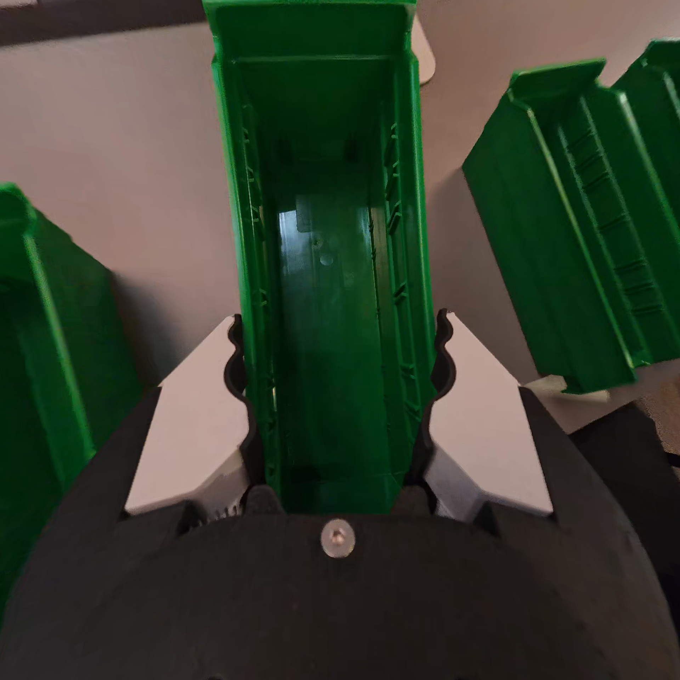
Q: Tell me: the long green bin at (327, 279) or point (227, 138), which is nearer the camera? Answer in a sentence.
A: The nearer one is point (227, 138).
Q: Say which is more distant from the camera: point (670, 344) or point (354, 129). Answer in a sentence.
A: Point (670, 344) is the more distant one.
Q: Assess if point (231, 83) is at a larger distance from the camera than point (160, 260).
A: no
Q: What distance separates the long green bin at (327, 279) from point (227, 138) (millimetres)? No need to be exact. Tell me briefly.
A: 105 mm or so.
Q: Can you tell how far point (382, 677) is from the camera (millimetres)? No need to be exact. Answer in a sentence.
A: I'd estimate 36 mm.
